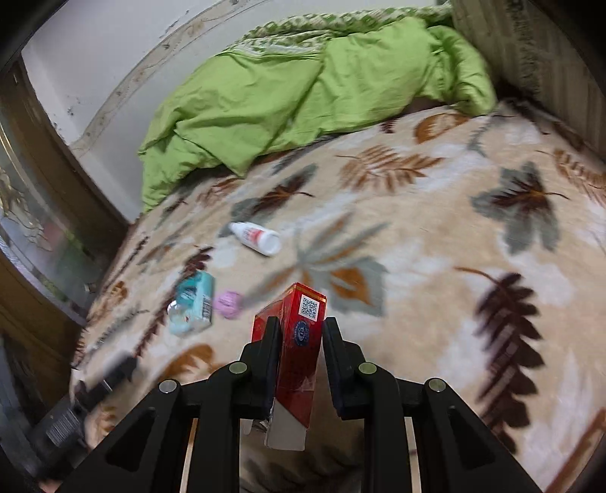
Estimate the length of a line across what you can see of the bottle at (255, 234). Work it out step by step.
True span: about 2.8 cm
Edges: (250, 247), (259, 225)
Apparent span = sqrt((259 - 250)^2 + (247 - 225)^2) = 24 px
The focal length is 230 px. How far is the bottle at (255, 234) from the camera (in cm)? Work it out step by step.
Distance = focal length * true span / apparent span = 230 * 2.8 / 24 = 26.8 cm
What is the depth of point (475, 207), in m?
0.186
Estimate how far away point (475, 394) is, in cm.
9.7
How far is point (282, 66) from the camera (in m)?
0.399
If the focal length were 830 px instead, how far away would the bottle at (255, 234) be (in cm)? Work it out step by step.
Distance = focal length * true span / apparent span = 830 * 2.8 / 24 = 96.8 cm
